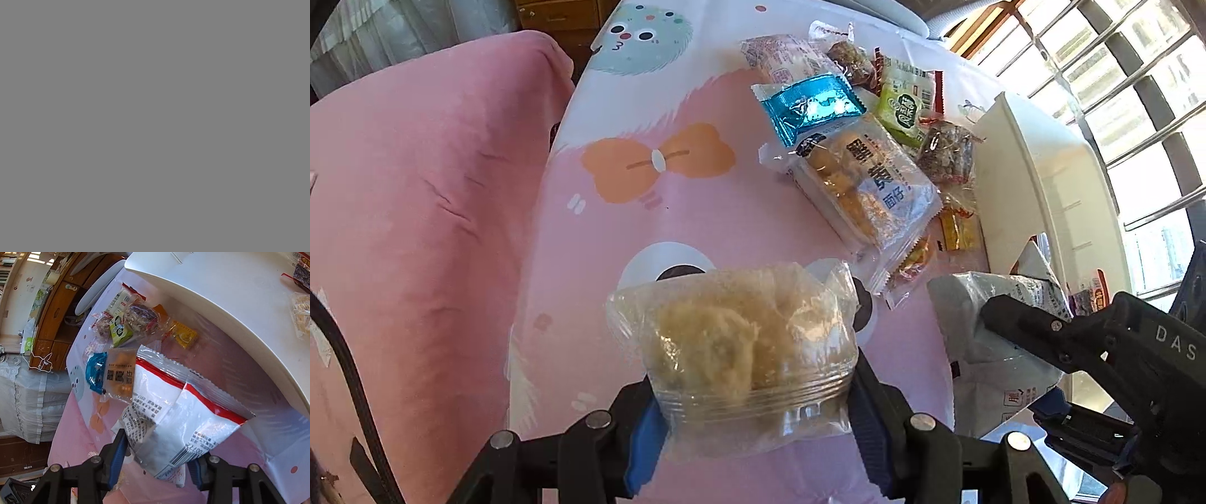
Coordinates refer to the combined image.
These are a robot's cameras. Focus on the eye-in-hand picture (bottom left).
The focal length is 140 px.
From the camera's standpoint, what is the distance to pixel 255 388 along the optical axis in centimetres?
14.5

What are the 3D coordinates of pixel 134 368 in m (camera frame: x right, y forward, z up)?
(-0.030, 0.200, 0.014)

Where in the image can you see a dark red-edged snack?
(304,275)

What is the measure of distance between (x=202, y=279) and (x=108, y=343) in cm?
20.6

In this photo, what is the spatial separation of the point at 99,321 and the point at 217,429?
1.019 feet

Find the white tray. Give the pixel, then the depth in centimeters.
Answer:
(234,305), 15.9 centimeters

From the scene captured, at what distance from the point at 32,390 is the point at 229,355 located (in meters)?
1.510

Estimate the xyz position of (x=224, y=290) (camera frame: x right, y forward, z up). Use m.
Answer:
(0.104, 0.166, 0.136)

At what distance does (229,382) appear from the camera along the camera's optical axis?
0.164m

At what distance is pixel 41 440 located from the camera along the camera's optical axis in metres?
1.623

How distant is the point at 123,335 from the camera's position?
0.226 metres

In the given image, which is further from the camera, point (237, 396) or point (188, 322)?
point (188, 322)

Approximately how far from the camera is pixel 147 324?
0.625 feet

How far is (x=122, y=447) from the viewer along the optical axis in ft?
0.306

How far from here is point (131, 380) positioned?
0.205m

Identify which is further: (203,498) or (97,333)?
(97,333)

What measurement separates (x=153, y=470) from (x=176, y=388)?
0.201 feet

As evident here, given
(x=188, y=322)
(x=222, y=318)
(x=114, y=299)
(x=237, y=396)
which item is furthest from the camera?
(x=114, y=299)

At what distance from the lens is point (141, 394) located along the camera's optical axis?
90mm
